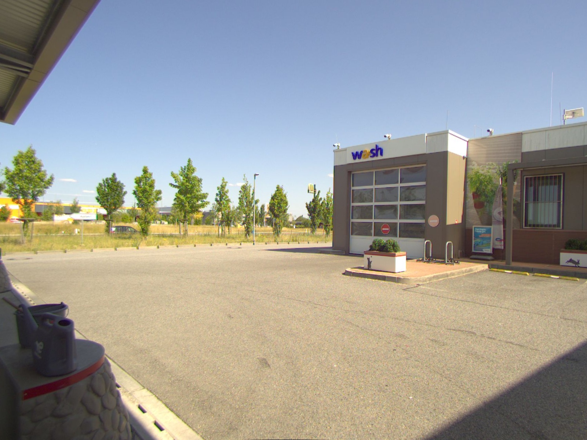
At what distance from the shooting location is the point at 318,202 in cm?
4671

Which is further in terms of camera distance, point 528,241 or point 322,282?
point 528,241

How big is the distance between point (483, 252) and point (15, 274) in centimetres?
1474

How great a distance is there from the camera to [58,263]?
11.6 m

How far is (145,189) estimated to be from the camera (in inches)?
999

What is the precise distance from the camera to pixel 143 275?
9055 millimetres

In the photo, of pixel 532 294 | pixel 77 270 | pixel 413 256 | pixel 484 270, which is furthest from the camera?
pixel 413 256

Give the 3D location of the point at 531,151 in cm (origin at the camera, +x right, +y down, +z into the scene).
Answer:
(808, -222, 1235)

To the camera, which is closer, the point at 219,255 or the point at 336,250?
the point at 219,255

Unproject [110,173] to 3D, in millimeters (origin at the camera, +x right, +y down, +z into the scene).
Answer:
(-15329, -3752, 30182)

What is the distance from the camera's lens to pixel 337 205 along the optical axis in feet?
53.0

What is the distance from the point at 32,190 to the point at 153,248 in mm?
8602

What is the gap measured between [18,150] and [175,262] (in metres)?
14.4

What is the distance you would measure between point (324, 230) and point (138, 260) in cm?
3074

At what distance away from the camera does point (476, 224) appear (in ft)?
42.9

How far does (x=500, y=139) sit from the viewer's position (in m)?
13.0

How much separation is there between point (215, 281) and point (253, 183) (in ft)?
64.9

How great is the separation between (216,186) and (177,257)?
71.6 feet

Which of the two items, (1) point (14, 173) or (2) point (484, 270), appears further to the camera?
(1) point (14, 173)

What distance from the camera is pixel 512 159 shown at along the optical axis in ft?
41.9

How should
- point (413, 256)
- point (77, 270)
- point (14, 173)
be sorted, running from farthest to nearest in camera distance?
point (14, 173), point (413, 256), point (77, 270)

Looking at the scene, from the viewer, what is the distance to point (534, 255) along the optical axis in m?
12.2

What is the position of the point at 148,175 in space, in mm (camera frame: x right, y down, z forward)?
(-10467, -3071, 26026)
